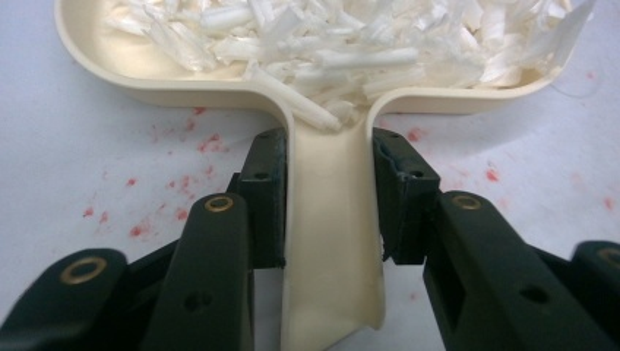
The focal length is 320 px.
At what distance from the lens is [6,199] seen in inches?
4.25

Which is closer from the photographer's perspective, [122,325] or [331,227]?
[122,325]

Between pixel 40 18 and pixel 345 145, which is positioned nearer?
pixel 345 145

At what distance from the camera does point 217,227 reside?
0.202 ft

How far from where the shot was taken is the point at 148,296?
58mm

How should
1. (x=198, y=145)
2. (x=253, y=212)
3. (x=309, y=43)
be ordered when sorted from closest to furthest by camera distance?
1. (x=253, y=212)
2. (x=309, y=43)
3. (x=198, y=145)

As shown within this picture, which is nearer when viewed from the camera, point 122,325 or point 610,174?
point 122,325

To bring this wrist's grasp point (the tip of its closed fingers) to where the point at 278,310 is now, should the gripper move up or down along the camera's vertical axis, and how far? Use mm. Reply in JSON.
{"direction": "down", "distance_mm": 46}

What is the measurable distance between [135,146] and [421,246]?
0.102 metres

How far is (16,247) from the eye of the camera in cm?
10.5

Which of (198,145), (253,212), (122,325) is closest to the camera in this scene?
(122,325)

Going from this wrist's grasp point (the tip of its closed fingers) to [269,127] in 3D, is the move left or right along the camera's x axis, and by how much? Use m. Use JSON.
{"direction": "left", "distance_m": 0.019}

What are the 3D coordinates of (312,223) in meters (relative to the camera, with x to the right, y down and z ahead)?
(0.001, 0.015, 0.099)

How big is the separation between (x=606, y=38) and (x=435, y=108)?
100 millimetres

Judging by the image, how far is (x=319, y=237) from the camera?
98 millimetres

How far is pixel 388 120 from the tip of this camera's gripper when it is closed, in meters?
0.028

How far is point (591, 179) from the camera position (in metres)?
0.122

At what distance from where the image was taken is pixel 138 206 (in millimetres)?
110

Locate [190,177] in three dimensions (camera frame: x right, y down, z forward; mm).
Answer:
(-43, 1, 113)

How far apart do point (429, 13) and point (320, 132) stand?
0.158 feet

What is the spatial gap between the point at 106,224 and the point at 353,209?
8.4 cm

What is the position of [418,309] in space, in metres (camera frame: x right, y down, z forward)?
(0.037, 0.045, 0.106)

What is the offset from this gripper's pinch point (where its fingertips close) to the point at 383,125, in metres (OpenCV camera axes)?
(0.021, -0.013, 0.005)

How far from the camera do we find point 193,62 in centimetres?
10.5

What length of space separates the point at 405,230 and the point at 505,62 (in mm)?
72

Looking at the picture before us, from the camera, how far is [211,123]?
11.8 cm
